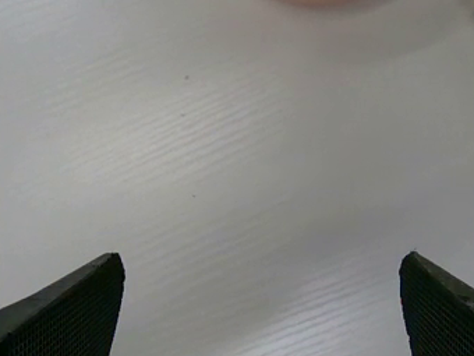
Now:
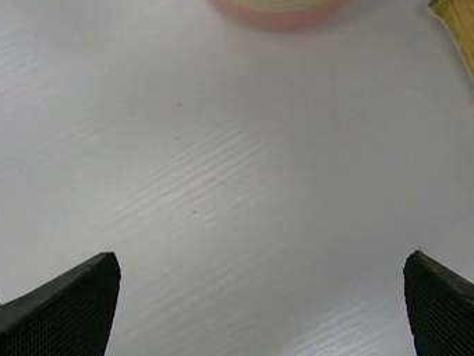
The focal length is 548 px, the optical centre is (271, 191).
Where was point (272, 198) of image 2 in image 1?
[279, 190]
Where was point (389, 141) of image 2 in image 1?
[411, 141]
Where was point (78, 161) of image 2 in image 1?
[72, 127]
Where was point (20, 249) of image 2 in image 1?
[2, 216]
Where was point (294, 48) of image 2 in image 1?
[320, 27]
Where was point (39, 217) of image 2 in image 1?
[26, 184]
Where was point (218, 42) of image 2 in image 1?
[236, 11]
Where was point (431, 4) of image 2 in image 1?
out of view
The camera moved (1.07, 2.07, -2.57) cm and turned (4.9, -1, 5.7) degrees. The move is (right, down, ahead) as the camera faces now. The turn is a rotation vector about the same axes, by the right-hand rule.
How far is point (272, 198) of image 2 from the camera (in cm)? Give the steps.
Same point in image 1: (279, 190)
Lens distortion: small
Without the rotation = (279, 190) rotated by (-4.9, 1, -5.7) degrees = (291, 236)
Disparity in y = 236 - 198 = 38 px
Pixels from centre = 236 - 191 = 45 px
Depth = (focal length · move down - pixels from centre · move ahead) / disparity = (548 · 2.07 - 45 · (-2.57)) / 38 = (1134.36 - (-115.65)) / 38 = 1250.01 / 38 = 32.9 cm
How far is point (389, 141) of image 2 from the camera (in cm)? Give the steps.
Same point in image 1: (411, 141)
Lens distortion: small
Without the rotation = (411, 141) rotated by (-4.9, 1, -5.7) degrees = (417, 174)
Disparity in y = 174 - 141 = 33 px
Pixels from centre = 174 - 191 = -17 px
Depth = (focal length · move down - pixels from centre · move ahead) / disparity = (548 · 2.07 - (-17) · (-2.57)) / 33 = (1134.36 - 43.69) / 33 = 1090.67 / 33 = 33.1 cm
